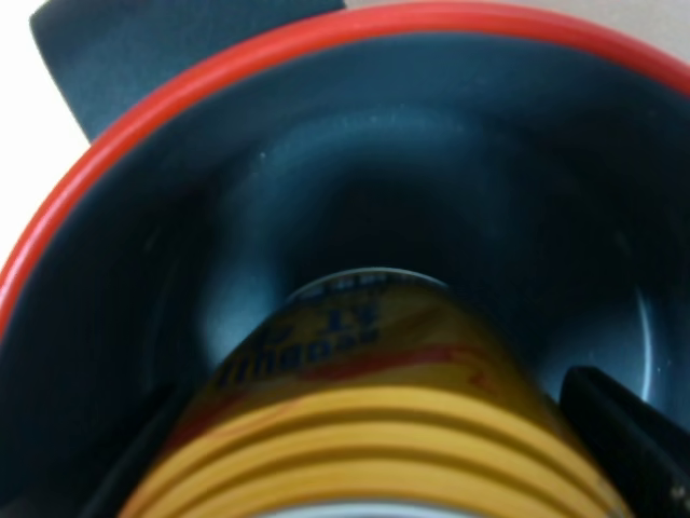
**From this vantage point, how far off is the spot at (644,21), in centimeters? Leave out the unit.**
14.6

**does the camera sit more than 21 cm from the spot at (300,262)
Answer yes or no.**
No

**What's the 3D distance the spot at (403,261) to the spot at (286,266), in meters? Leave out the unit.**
0.028

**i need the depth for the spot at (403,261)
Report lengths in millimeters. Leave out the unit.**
157

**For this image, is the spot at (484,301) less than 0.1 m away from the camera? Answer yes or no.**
No

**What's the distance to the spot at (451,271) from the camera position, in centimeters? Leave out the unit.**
15.8

